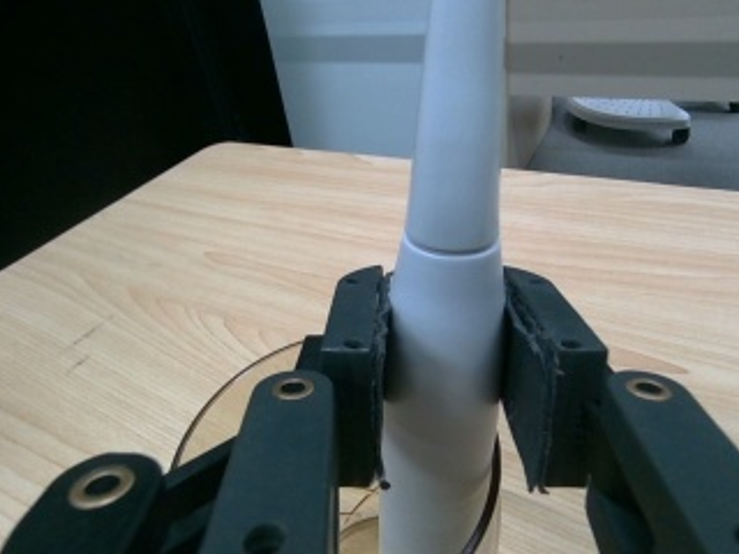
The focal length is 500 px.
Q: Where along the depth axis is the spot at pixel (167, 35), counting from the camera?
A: 132.5 centimeters.
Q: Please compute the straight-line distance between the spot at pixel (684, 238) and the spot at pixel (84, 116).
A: 130.6 centimeters.
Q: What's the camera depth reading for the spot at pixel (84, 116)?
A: 121.4 centimeters.
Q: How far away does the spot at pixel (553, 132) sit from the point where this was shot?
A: 175.9 centimeters.
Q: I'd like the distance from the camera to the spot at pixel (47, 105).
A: 114.1 centimeters.
